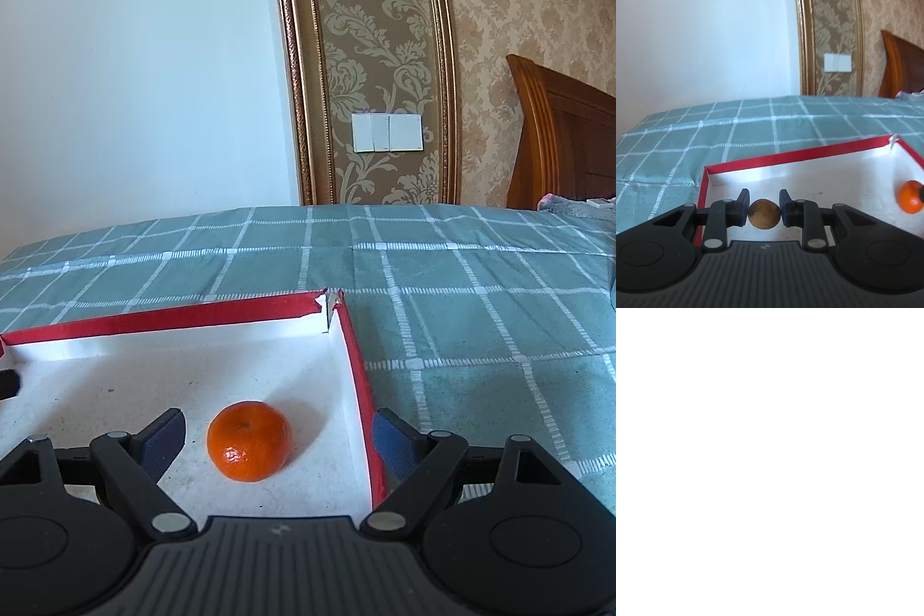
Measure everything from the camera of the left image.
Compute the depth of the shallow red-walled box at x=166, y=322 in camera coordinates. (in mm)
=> 281
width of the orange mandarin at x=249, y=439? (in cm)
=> 4
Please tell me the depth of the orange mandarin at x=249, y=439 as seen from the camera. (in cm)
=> 17
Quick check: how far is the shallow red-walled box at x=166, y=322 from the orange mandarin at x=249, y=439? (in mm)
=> 143
